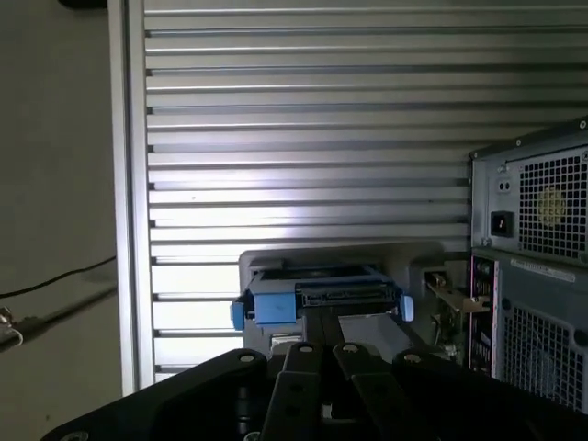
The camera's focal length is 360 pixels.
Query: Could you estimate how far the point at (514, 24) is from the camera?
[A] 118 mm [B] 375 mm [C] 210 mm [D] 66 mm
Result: B
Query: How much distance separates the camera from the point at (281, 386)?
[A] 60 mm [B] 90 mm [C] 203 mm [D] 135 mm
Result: B
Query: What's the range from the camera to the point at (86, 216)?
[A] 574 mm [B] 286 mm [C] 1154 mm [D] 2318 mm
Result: C
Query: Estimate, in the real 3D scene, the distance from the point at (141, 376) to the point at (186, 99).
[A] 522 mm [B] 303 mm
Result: B
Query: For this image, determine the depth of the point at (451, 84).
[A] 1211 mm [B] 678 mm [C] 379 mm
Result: C
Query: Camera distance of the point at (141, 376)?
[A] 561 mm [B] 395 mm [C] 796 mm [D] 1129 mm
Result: B
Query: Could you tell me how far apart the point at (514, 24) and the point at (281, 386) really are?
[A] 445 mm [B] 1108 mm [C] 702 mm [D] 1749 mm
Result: A
